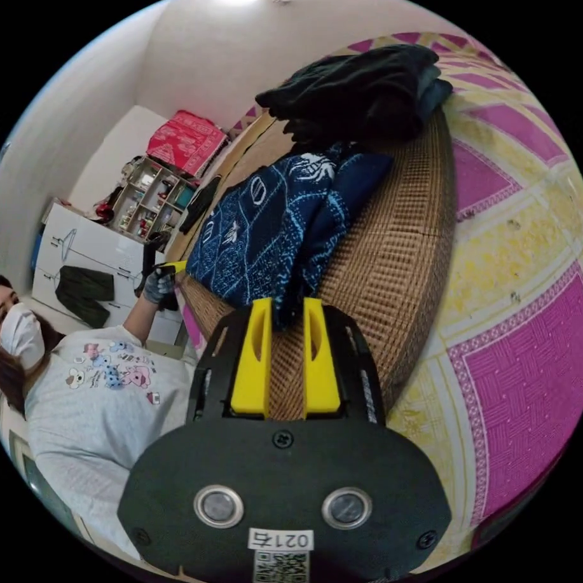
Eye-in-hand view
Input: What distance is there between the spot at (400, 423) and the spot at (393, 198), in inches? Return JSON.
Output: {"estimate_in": 9.0}
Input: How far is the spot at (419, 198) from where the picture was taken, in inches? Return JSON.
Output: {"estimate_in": 6.0}
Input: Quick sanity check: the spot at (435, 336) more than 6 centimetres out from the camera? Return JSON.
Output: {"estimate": true}
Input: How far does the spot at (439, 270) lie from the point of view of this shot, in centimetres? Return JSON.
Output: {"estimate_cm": 12.8}
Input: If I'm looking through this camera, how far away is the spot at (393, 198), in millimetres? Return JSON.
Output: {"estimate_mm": 174}
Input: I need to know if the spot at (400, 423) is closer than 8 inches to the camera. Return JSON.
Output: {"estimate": true}
